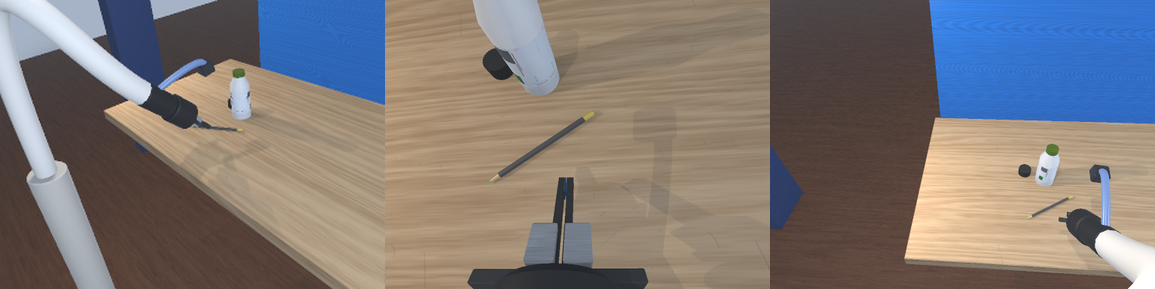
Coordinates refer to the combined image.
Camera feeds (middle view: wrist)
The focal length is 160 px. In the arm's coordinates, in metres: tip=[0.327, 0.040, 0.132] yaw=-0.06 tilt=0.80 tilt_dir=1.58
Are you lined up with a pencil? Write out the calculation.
Pencil: at (543, 145)
Where the gripper would land if lowered vertically: (571, 181)
Offset right in the image ≈ -0.031 m
Offset up in the image ≈ 0.040 m
Image right, in the arm's axes = (cos(yaw), sin(yaw)) = (cos(-0.06), sin(-0.06)) = (0.998, -0.060)
Image up, in the arm's axes = (-sin(yaw), cos(yaw)) = (0.060, 0.998)
Move = offset right × image right + offset up × image up = -0.031 × (0.998, -0.060) + 0.040 × (0.060, 0.998) = (-0.029, 0.042) m
Target = tip + move = (0.327, 0.040) + (-0.029, 0.042) = (0.298, 0.082) m
Length of the move = √((-0.029)² + 0.042²) = 0.051 m
Lined up (within 0.02 m)? 0.051 ≥ 0.02, so no
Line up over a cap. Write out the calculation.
Cap: at (496, 65)
Where the gripper would land if lowered vertically: (571, 181)
Offset right in the image ≈ -0.093 m
Offset up in the image ≈ 0.142 m
Image right, in the arm's axes = (cos(yaw), sin(yaw)) = (cos(-0.06), sin(-0.06)) = (0.998, -0.060)
Image up, in the arm's axes = (-sin(yaw), cos(yaw)) = (0.060, 0.998)
Move = offset right × image right + offset up × image up = -0.093 × (0.998, -0.060) + 0.142 × (0.060, 0.998) = (-0.084, 0.147) m
Target = tip + move = (0.327, 0.040) + (-0.084, 0.147) = (0.243, 0.187) m
Length of the move = √((-0.084)² + 0.147²) = 0.169 m
Lined up before the move (within 0.02 m)? 0.169 ≥ 0.02, so no
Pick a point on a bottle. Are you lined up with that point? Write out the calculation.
Bottle: at (520, 42)
Where the gripper would land if lowered vertically: (571, 181)
Offset right in the image ≈ -0.033 m
Offset up in the image ≈ 0.109 m
Image right, in the arm's axes = (cos(yaw), sin(yaw)) = (cos(-0.06), sin(-0.06)) = (0.998, -0.060)
Image up, in the arm's axes = (-sin(yaw), cos(yaw)) = (0.060, 0.998)
Move = offset right × image right + offset up × image up = -0.033 × (0.998, -0.060) + 0.109 × (0.060, 0.998) = (-0.026, 0.111) m
Target = tip + move = (0.327, 0.040) + (-0.026, 0.111) = (0.301, 0.151) m
Length of the move = √((-0.026)² + 0.111²) = 0.114 m
Lined up (within 0.02 m)? 0.114 ≥ 0.02, so no
